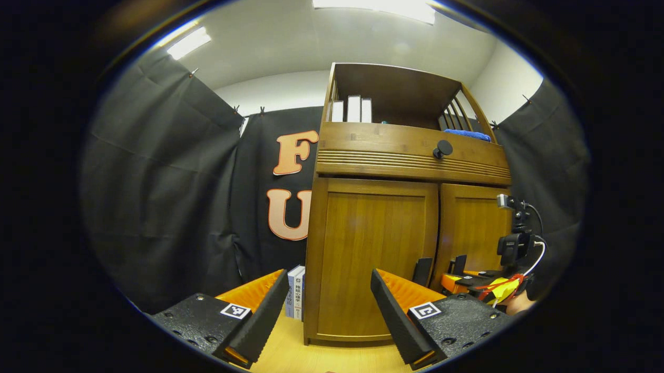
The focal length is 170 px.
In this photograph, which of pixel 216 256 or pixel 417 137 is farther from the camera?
pixel 216 256

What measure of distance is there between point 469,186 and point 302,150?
0.90m

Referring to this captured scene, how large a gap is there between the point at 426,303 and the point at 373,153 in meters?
0.33

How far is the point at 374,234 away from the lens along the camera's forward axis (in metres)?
0.33

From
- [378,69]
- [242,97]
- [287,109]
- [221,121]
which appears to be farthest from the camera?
[242,97]

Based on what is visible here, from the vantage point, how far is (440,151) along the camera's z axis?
0.31 meters

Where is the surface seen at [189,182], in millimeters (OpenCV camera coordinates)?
(-718, -26, 626)

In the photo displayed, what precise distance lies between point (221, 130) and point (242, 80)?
1.96 m

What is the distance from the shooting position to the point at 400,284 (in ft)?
0.35

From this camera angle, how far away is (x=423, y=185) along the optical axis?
33.3 cm

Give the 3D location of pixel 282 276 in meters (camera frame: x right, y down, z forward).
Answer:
(-0.045, 0.092, 0.127)

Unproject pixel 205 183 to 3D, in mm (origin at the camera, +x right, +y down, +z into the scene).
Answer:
(-686, -20, 732)

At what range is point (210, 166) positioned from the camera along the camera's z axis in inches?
30.46

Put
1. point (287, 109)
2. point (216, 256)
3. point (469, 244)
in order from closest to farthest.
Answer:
point (469, 244)
point (216, 256)
point (287, 109)

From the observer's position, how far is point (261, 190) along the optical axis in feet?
3.29

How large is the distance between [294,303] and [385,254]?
0.43 m

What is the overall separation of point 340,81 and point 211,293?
4.718ft

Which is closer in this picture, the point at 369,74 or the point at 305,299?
the point at 305,299

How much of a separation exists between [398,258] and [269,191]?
0.87 meters

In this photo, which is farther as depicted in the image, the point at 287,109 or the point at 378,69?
the point at 287,109

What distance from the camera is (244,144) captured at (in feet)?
3.40

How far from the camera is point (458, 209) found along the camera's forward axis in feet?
1.06

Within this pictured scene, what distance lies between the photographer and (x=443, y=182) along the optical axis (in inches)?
12.96
